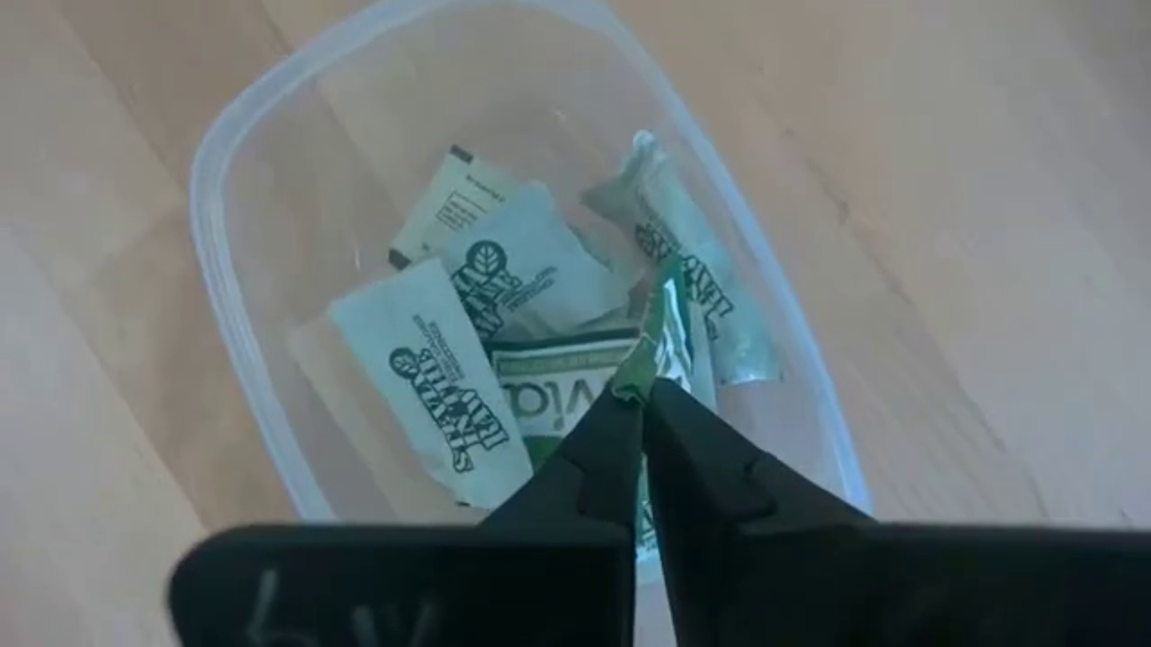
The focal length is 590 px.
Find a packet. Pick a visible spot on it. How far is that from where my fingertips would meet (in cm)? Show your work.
Where the fingertips would meet: pixel (630, 421), depth ≈ 10.9 cm
Packet: pixel (401, 320), depth ≈ 13.0 cm
Ahead = object depth − fingertip depth = 13.0 − 10.9 = 2.1 cm
Right of the fingertips ≈ -4.9 cm
Down from the fingertips ≈ -1.9 cm
Distance = √(ahead² + right² + down²) = √(2.1² + (-4.9)² + (-1.9)²) = 5.7 cm
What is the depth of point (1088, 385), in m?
0.14
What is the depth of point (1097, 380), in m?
0.14
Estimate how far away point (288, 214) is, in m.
0.16
